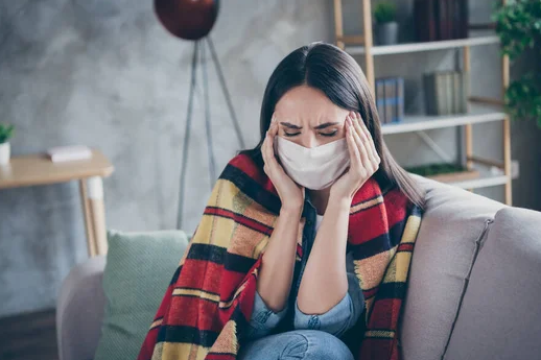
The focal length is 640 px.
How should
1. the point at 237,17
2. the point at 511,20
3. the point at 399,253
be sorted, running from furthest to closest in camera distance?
the point at 237,17 > the point at 511,20 > the point at 399,253

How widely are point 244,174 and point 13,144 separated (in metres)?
1.87

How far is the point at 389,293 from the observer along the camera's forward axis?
1328 millimetres

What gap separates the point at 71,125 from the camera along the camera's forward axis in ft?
9.98

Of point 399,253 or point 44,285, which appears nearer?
point 399,253

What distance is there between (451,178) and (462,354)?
213 cm

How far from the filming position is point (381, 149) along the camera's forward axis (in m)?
1.46

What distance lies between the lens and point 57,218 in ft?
10.2

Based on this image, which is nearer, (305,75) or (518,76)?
(305,75)

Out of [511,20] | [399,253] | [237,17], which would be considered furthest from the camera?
[237,17]

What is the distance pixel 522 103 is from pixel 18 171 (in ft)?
7.30

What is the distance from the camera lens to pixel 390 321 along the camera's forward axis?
51.7 inches

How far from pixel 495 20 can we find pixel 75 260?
2309 millimetres

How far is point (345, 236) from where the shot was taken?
1382 millimetres

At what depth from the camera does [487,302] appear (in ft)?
3.71

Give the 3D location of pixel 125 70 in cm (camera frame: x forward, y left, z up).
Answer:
(307, 69, 52)

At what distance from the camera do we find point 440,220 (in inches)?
52.3

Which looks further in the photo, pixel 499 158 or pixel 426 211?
pixel 499 158

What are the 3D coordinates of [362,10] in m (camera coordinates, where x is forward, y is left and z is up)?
(3.12, -0.45, 0.82)

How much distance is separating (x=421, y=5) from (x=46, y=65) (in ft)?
5.86

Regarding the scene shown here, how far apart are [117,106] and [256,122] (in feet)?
2.28

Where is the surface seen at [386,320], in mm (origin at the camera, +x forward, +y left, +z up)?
(1316, -240, -290)

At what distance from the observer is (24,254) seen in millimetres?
3071
